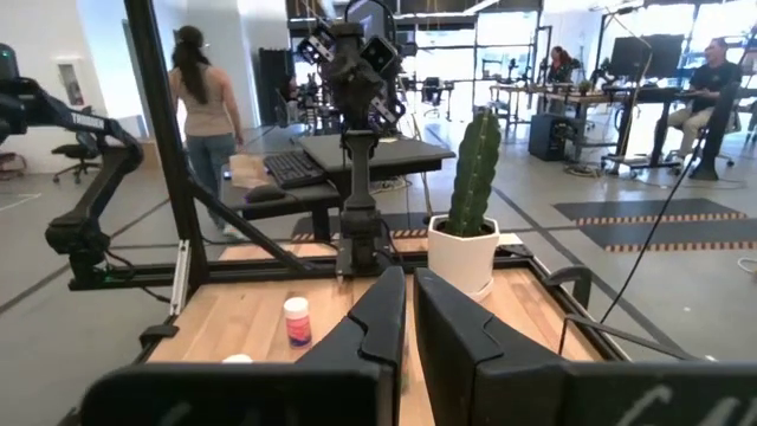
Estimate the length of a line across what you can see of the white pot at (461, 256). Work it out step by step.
Actual size ≈ 11.9 cm
Opposite edges: (428, 256), (492, 260)
Size in pixels = √((492 − 428)² + (260 − 256)²) = 64 px
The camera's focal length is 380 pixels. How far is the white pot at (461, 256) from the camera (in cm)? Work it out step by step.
Depth = focal length × actual size / size in pixels = 380 × 11.9 / 64 = 70.7 cm
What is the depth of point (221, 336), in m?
0.669
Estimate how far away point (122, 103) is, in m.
5.087
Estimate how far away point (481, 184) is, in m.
0.686
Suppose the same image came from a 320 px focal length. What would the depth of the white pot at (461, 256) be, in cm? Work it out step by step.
Depth = focal length × actual size / size in pixels = 320 × 11.9 / 64 = 59.5 cm
